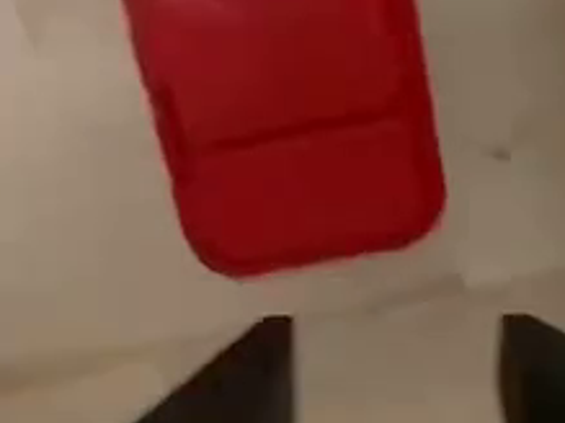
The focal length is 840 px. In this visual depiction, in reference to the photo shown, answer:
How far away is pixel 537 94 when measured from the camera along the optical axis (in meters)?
0.222

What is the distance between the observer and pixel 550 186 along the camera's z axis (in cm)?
23.1

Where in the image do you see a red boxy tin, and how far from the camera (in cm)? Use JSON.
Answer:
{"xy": [282, 65], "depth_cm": 14.2}

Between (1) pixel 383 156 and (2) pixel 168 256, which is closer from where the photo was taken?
(1) pixel 383 156

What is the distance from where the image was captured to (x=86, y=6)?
0.219 metres

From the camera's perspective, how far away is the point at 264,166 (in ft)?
0.486

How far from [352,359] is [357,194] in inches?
4.41

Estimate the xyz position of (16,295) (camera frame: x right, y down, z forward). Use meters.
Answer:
(-0.077, 0.025, 0.247)

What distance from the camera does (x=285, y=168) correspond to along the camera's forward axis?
0.148 meters

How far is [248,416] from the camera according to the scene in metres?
0.076

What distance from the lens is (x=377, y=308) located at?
9.63 inches

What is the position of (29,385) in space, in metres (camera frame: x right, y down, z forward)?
(-0.077, 0.053, 0.257)

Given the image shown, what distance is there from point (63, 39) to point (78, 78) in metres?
0.011

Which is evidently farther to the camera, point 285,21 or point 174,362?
point 174,362

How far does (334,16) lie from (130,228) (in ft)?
0.388

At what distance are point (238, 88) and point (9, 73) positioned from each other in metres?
0.105

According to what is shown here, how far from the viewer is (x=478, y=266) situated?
0.785 ft

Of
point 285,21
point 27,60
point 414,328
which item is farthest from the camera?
point 414,328
